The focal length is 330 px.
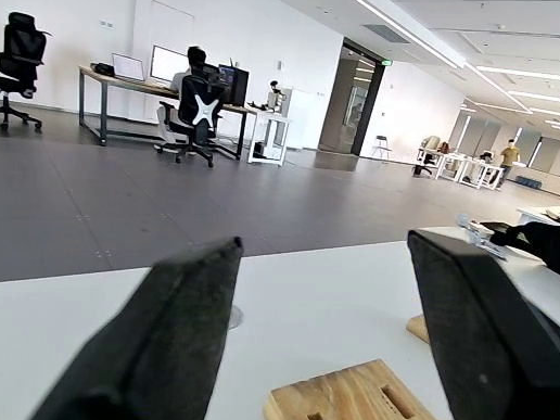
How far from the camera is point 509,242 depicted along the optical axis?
0.914m

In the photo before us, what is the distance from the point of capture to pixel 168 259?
0.074m

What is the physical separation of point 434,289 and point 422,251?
0.037 feet

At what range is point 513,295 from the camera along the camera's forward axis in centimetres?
5.8

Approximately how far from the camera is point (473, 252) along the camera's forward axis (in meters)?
0.070

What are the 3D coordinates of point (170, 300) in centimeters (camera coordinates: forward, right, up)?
(6.2, -2.0, -1.7)

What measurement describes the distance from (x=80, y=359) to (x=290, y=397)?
22.1 cm

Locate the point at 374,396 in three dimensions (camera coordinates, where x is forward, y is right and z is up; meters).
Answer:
(0.252, 0.077, -0.151)

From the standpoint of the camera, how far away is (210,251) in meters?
0.082

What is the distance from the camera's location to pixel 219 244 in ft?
0.295

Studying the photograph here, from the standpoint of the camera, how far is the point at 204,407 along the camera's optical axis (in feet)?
0.246

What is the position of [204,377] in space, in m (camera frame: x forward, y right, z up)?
(0.074, -0.017, -0.038)

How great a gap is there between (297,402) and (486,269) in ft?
0.718

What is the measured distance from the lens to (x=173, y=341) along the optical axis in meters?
0.061

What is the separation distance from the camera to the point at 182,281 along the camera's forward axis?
66 millimetres
